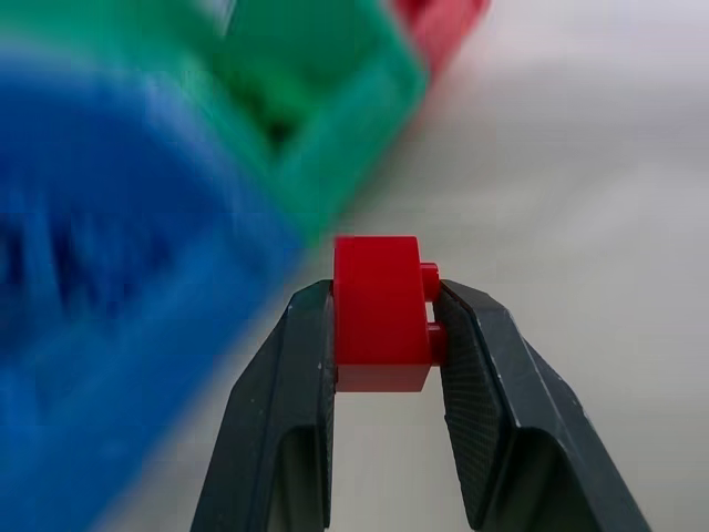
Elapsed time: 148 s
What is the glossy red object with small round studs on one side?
A toy building brick
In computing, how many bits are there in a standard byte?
A standard byte has eight bits.
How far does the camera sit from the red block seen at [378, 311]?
Roughly 88 mm.
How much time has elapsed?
The elapsed time is 148 seconds.
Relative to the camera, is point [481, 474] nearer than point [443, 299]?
yes
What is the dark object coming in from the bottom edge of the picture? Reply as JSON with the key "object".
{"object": "gripper"}
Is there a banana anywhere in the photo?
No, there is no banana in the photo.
